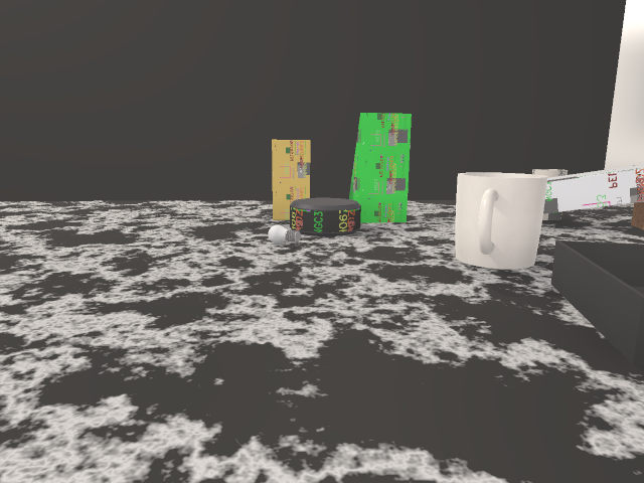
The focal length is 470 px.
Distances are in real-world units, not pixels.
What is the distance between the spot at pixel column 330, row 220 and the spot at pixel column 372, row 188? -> 12 cm
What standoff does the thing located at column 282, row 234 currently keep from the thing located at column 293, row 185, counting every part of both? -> 14 cm
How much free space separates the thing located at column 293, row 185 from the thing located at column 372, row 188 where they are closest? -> 6 cm
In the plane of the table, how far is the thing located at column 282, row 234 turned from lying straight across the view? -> 28 degrees
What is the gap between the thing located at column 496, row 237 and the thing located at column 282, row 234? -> 15 cm
